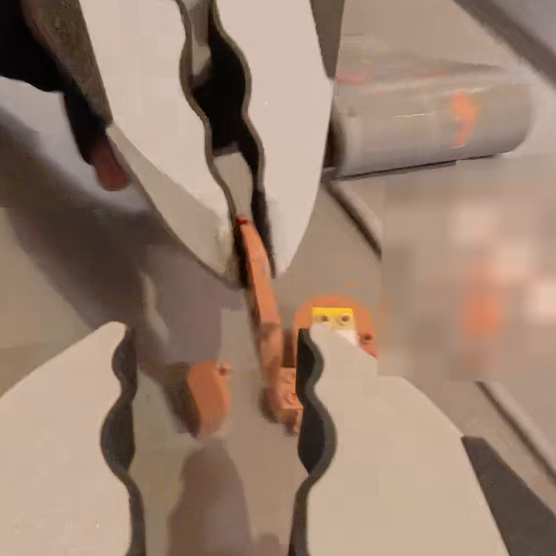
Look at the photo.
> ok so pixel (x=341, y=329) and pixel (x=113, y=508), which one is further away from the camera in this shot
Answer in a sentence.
Pixel (x=341, y=329) is farther.
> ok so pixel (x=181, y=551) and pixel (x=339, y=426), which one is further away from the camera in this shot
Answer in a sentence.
Pixel (x=181, y=551) is farther.
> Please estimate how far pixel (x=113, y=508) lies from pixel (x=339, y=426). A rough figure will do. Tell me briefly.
About 4 centimeters.
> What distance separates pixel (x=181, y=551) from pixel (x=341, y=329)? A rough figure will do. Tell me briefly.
Straight line: 10 centimeters.
